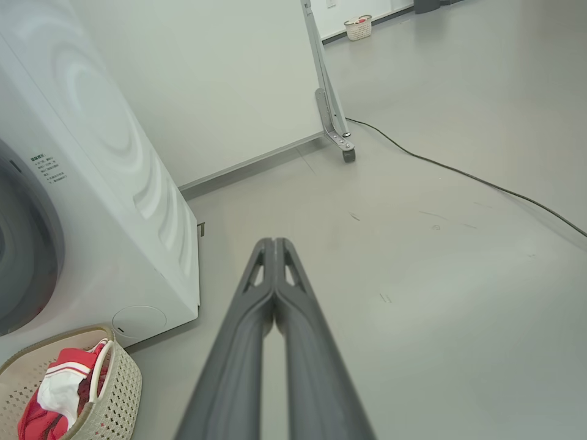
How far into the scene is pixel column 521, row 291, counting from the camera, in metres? 0.490
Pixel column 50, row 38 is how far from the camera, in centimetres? 48.7
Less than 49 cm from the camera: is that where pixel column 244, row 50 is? No.
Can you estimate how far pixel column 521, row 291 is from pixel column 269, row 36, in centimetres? 88.9
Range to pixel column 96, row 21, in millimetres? 790
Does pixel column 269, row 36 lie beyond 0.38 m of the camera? Yes.
